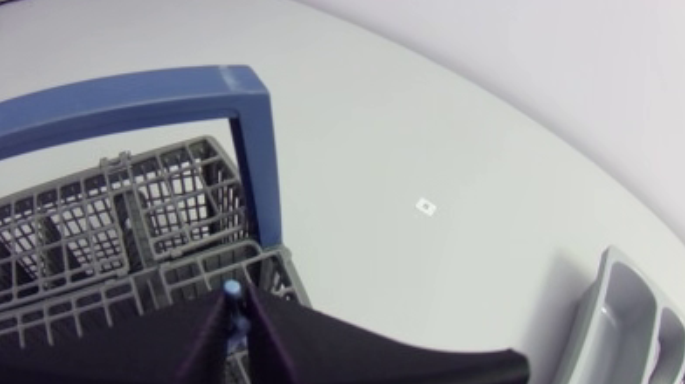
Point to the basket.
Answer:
(102, 229)

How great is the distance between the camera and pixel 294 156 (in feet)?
1.263

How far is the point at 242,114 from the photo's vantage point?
111 millimetres

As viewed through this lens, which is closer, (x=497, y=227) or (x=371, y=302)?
(x=371, y=302)

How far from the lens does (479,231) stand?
1.211ft

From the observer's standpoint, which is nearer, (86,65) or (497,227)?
(497,227)

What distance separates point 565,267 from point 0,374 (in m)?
0.434

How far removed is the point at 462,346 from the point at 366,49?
41.5cm

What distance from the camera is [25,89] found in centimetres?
38.5

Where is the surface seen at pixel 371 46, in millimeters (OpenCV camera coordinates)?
(50, -211, 557)

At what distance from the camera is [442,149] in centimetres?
43.5

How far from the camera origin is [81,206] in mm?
171

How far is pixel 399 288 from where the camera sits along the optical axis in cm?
31.4

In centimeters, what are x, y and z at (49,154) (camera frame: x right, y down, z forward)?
(-29.8, -4.0, 32.8)

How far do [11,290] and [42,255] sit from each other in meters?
0.024

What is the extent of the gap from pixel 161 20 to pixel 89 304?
1.750 ft

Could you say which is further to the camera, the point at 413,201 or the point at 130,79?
the point at 413,201

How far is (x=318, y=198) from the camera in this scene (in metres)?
0.357
